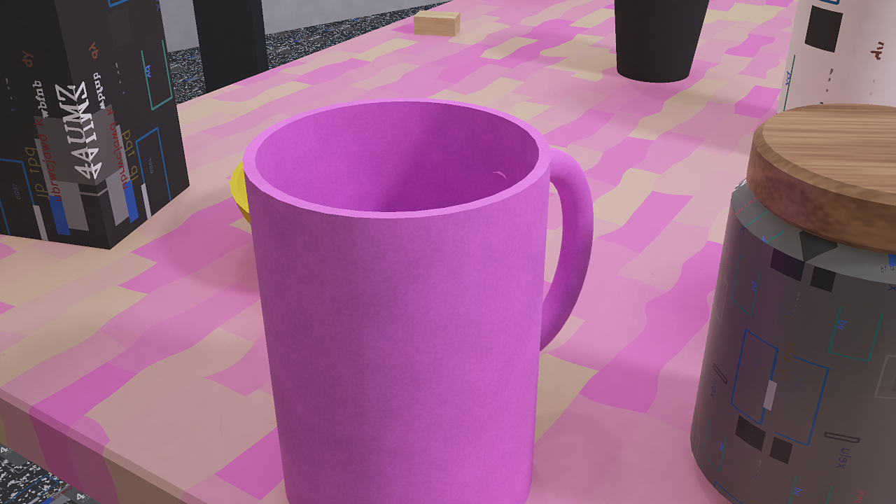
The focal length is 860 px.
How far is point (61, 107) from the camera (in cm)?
36.0
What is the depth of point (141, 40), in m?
0.394
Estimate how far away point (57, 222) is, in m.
0.392
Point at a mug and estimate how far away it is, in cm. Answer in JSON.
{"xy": [410, 295], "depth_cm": 19.4}
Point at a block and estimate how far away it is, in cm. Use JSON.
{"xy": [437, 23], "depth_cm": 69.8}
